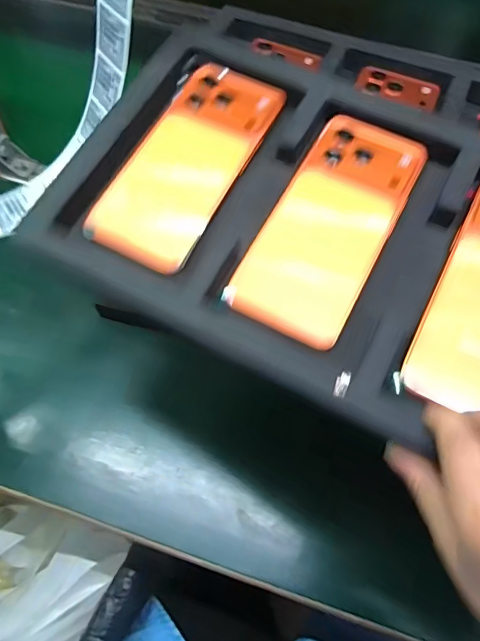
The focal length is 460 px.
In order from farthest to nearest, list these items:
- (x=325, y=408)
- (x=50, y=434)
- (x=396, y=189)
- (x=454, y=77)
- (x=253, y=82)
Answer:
1. (x=50, y=434)
2. (x=454, y=77)
3. (x=253, y=82)
4. (x=396, y=189)
5. (x=325, y=408)

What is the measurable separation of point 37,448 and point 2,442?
3.6 centimetres

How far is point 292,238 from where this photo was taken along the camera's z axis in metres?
0.30

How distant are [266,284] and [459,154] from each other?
161 millimetres

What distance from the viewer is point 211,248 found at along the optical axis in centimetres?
30.4

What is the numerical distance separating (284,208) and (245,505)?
27.9 centimetres

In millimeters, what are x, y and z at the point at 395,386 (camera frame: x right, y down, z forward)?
(90, 38, 264)

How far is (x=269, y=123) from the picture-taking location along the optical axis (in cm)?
33.9

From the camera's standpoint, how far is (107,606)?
510 millimetres

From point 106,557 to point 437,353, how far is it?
1.631 ft

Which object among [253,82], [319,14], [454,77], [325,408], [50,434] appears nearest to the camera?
[325,408]

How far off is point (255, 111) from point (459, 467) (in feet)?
0.89

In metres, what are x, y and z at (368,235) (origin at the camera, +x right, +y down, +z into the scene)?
(0.085, -0.056, 0.303)

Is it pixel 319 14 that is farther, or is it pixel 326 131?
pixel 319 14

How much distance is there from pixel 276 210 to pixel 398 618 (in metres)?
0.41

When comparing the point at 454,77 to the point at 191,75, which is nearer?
the point at 191,75

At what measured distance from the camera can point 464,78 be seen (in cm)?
41.6

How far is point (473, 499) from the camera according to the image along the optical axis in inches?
8.07

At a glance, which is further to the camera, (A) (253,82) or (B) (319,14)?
(B) (319,14)

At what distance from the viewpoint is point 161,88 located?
342 millimetres

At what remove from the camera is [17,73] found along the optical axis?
2.179 ft

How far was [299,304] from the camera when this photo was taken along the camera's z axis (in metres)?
0.29

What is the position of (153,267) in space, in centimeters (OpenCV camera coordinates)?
(-5.8, -3.5, 30.5)
